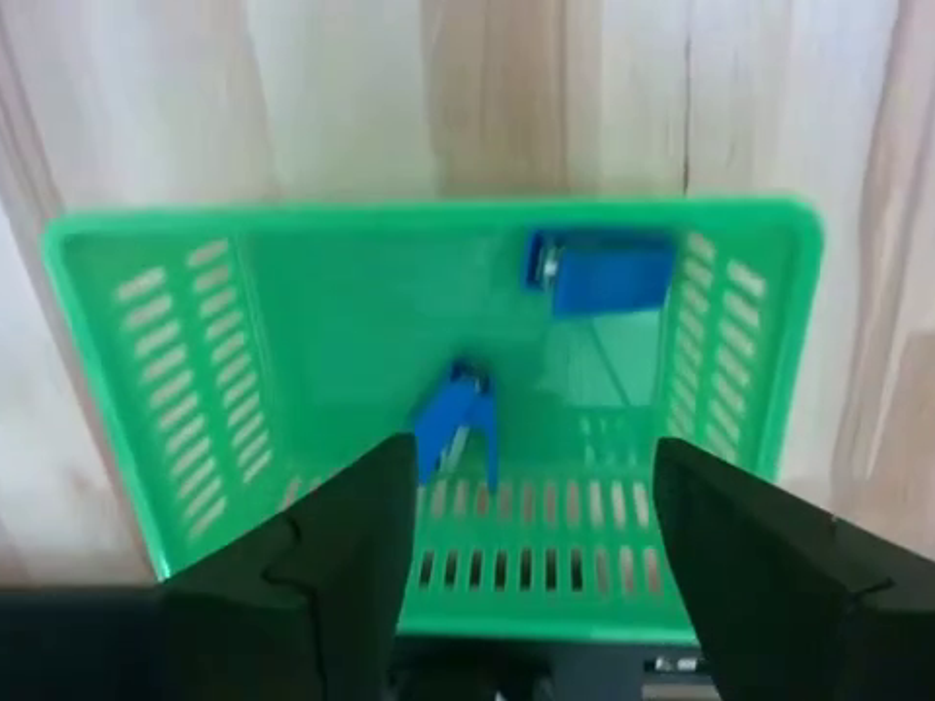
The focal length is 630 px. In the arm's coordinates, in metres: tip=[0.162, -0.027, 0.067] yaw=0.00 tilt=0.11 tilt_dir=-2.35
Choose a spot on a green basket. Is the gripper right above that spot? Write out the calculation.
Green basket: pixel (275, 324)
Where the gripper would land: (535, 304)
Offset right in the image ≈ -0.077 m
Offset up in the image ≈ -0.009 m
Image right, in the arm's axes = (cos(yaw), sin(yaw)) = (cos(0.00), sin(0.00)) = (1.000, 0.000)
Image up, in the arm's axes = (-sin(yaw), cos(yaw)) = (0.000, 1.000)
Move = offset right × image right + offset up × image up = -0.077 × (1.000, 0.000) + (-0.009) × (0.000, 1.000) = (-0.077, -0.009) m
Goal = tip + move = (0.162, -0.027) + (-0.077, -0.009) = (0.085, -0.036) m
Length of the move = √((-0.077)² + (-0.009)²) = 0.078 m
Lined up (within 0.02 m)? 0.078 ≥ 0.02, so no
